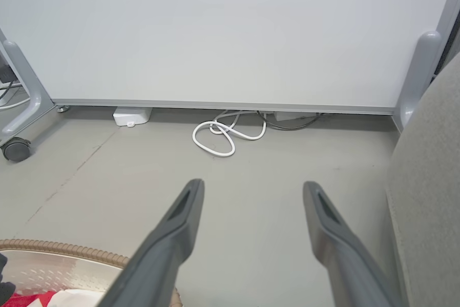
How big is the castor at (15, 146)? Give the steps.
Real size ≈ 6.0 cm
Edges: (11, 138), (22, 160)
Apparent size = √((22 − 11)² + (160 − 138)²) = 25 px
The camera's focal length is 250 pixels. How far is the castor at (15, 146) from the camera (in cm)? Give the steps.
Distance = focal length × real size ÷ apparent size = 250 × 6.0 ÷ 25 = 60.0 cm
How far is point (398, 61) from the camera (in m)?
0.499
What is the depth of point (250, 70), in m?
0.563
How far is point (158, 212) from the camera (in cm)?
49.5
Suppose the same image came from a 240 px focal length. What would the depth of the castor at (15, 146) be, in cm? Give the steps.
Distance = focal length × real size ÷ apparent size = 240 × 6.0 ÷ 25 = 57.6 cm
